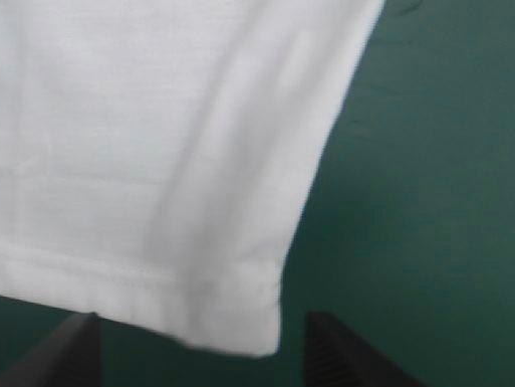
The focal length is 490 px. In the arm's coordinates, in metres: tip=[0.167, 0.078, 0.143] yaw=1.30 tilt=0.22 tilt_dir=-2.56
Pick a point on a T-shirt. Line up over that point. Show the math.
T-shirt: pixel (104, 151)
Spot straight below the gripper: (225, 267)
Gap right in the image ≈ -0.047 m
Gap up in the image ≈ 0.041 m
Image right, in the arm's axes = (cos(yaw), sin(yaw)) = (cos(1.30), sin(1.30)) = (0.267, 0.964)
Image up, in the arm's axes = (-sin(yaw), cos(yaw)) = (-0.964, 0.267)
Move = gap right × image right + gap up × image up = -0.047 × (0.267, 0.964) + 0.041 × (-0.964, 0.267) = (-0.052, -0.034) m
New position = tip + move = (0.167, 0.078) + (-0.052, -0.034) = (0.115, 0.044) m
Distance to move = √((-0.052)² + (-0.034)²) = 0.062 m
Lined up before the move (within 0.02 m)? 0.062 ≥ 0.02, so no
